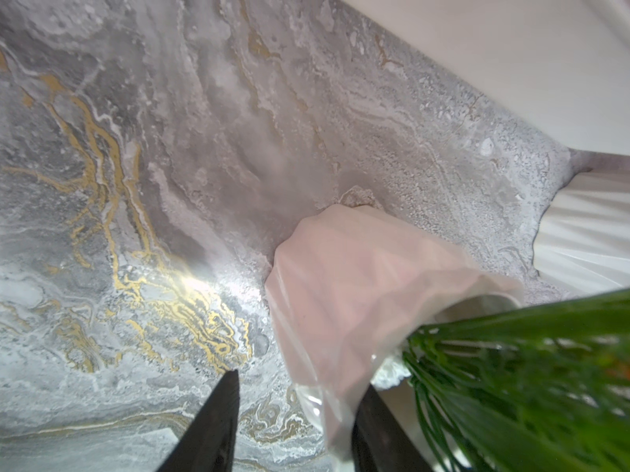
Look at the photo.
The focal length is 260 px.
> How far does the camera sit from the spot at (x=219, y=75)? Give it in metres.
Around 0.107m.
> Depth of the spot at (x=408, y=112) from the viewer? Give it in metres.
Around 0.147m.
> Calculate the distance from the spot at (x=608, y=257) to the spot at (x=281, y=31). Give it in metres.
Around 0.235m.
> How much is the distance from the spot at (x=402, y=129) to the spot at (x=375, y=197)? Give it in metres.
Around 0.037m.
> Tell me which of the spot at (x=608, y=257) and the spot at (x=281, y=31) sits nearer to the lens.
The spot at (x=281, y=31).
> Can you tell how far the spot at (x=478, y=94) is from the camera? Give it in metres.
Around 0.162m.
